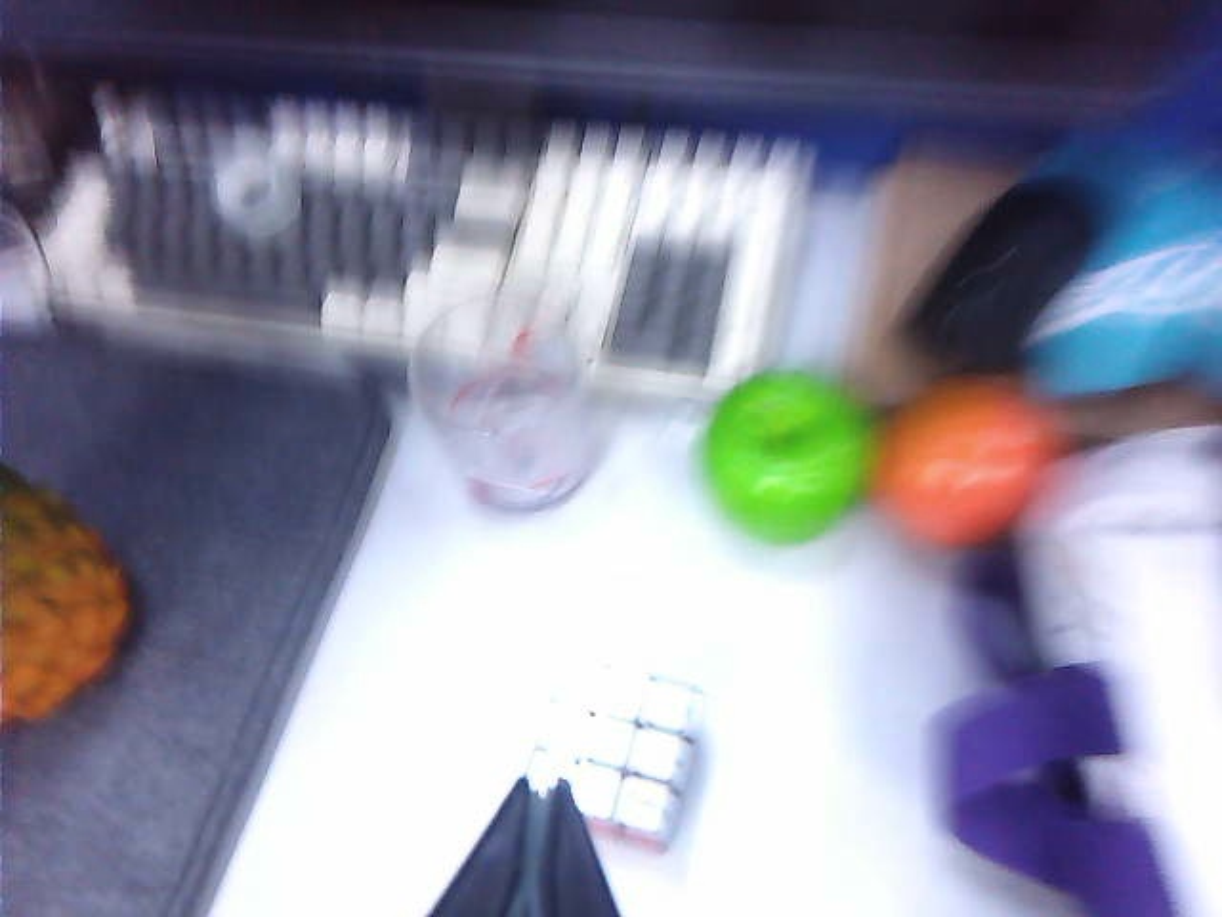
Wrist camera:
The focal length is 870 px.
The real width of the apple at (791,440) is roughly 3.0in.
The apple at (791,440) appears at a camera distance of 15.1in.
